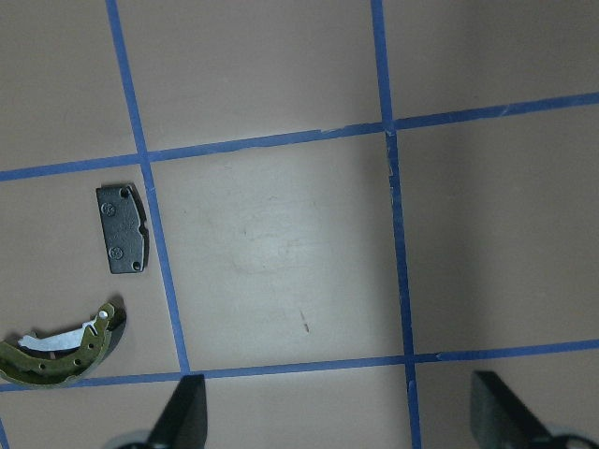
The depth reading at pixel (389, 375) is forty-six centimetres.
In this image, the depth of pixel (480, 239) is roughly forty-two centimetres.
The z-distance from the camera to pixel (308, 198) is forty-two centimetres.
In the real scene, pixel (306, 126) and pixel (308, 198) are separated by seven centimetres, point to point.
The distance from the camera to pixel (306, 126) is forty-one centimetres.
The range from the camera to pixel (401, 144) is forty-one centimetres.
